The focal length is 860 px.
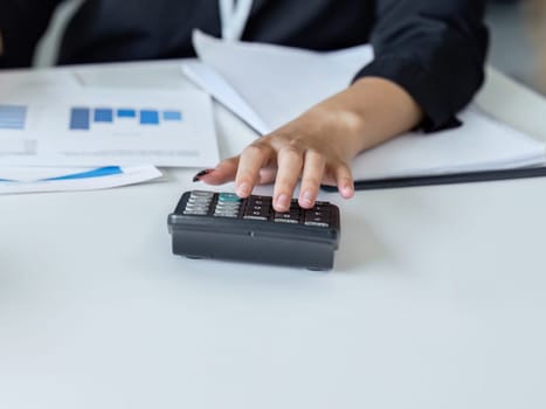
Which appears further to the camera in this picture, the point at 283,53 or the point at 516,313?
the point at 283,53

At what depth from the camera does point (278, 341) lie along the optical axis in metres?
0.48

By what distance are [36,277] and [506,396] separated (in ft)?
0.94

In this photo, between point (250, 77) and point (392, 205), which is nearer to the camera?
point (392, 205)

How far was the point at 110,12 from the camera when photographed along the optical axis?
3.57 feet

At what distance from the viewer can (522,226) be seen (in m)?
0.63

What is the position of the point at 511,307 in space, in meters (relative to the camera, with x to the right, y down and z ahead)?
(0.15, 0.06, 0.52)

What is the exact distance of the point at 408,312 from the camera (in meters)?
0.51

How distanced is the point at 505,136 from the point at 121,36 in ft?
1.83

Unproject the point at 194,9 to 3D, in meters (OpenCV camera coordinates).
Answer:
(-0.10, -0.24, 1.06)

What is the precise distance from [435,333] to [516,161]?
0.88ft

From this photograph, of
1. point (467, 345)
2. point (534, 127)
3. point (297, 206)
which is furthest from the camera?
point (534, 127)

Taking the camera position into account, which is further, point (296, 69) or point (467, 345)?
point (296, 69)

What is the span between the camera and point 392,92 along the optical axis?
0.78 meters

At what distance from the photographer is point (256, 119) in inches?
30.4

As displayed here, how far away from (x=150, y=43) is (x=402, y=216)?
22.2 inches

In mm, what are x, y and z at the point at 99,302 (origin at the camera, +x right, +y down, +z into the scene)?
(-102, 58, 508)

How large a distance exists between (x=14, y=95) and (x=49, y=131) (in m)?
0.11

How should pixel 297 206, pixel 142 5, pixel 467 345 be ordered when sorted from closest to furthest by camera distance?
pixel 467 345 < pixel 297 206 < pixel 142 5

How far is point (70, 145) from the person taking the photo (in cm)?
72

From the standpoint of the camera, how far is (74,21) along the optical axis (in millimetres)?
1156

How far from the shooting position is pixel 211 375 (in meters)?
0.45

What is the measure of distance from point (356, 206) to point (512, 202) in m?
0.12
